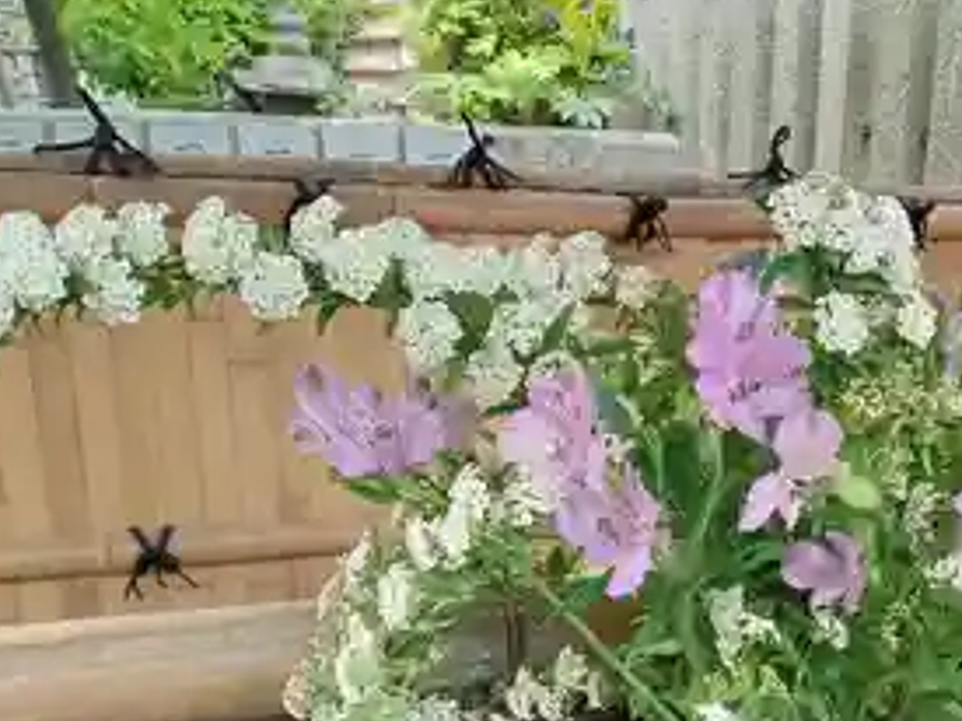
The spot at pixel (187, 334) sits 254.6 cm from the camera.
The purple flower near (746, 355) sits 111.8 cm from the camera.
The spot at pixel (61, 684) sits 133.1 cm from the camera.
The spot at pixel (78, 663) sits 134.0 cm from the camera.
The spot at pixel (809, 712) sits 121.7 cm from the camera.
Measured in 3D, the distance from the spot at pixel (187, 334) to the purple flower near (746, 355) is 157.7 cm.
